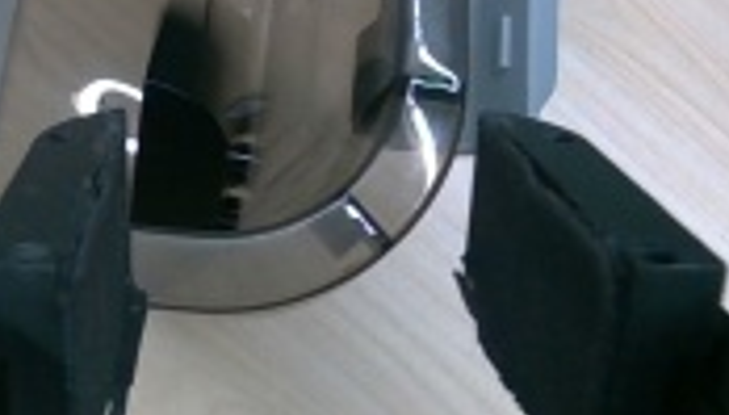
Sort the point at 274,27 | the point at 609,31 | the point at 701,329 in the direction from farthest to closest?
the point at 609,31
the point at 274,27
the point at 701,329

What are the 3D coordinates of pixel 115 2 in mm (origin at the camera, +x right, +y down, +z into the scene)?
(-73, -60, 258)

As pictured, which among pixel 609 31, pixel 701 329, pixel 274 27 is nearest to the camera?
pixel 701 329

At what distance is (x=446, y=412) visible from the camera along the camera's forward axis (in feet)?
0.839

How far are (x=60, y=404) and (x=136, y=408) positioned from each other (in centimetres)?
17.2

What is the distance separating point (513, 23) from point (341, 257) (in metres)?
0.062

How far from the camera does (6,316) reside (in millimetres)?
70

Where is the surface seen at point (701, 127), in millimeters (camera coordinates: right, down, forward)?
(101, -25, 293)

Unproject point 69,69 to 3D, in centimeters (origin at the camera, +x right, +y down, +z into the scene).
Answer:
(-8.5, -3.9, 25.0)

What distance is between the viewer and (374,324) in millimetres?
256

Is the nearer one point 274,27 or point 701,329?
point 701,329

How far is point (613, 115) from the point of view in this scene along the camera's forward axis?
0.287 meters

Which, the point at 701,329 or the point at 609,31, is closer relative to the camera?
the point at 701,329

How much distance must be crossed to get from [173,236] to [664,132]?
207 millimetres

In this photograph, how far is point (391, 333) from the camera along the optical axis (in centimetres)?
25.7

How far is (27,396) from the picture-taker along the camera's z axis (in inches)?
2.82

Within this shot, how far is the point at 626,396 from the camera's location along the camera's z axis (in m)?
0.076

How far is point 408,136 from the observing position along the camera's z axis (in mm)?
131

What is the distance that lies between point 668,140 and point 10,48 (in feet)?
0.646

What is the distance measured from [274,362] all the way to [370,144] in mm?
127

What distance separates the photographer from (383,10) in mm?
141

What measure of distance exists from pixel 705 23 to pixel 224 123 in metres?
0.157
